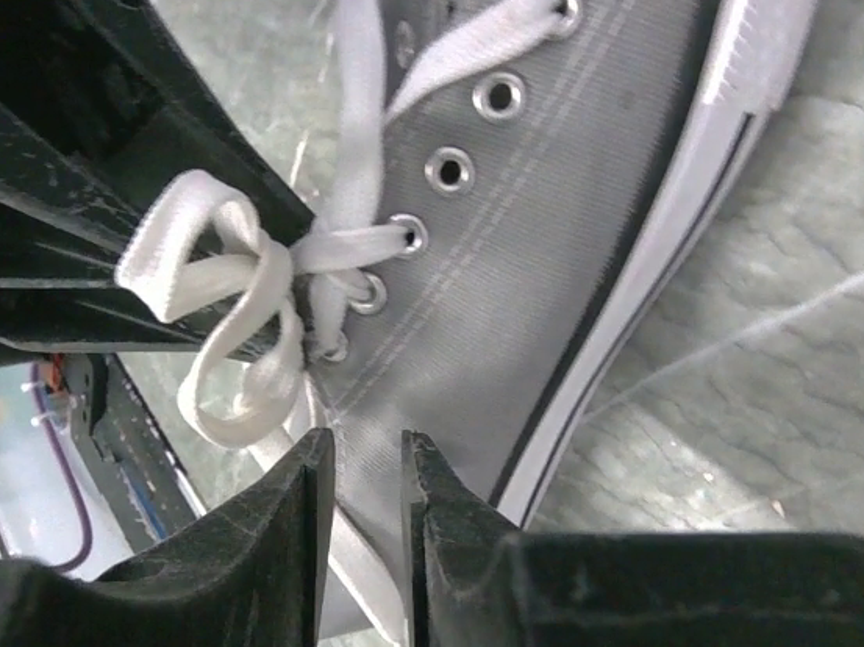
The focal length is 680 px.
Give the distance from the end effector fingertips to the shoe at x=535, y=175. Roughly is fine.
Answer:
I estimate 7 cm.
